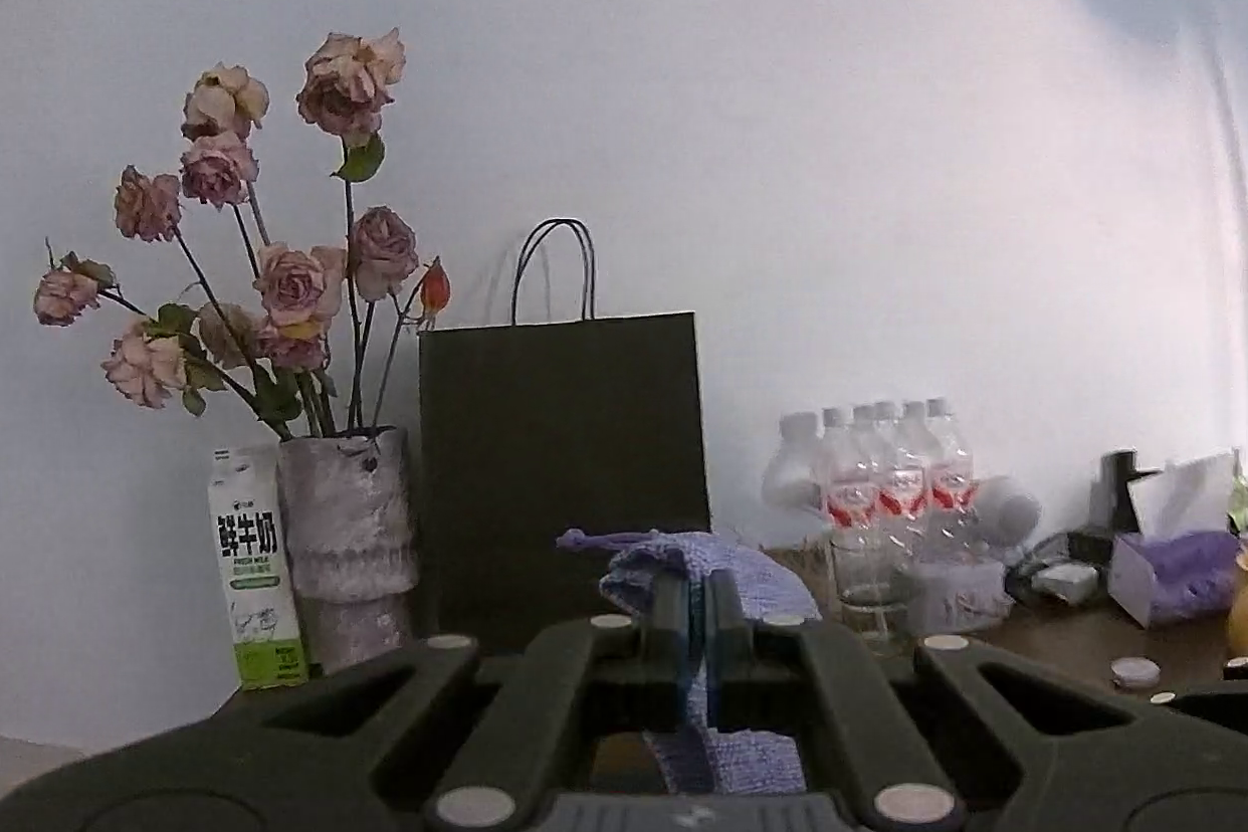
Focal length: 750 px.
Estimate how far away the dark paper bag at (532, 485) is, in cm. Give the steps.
True span: about 24.8 cm
Opposite edges: (426, 494), (704, 472)
Span in pixels = sqrt((704 - 426)^2 + (494 - 472)^2) = 279 px
Distance = focal length * true span / span in pixels = 750 * 24.8 / 279 = 66.7 cm
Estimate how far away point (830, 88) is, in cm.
80.3
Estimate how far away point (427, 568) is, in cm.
67.0
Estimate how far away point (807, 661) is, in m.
0.094
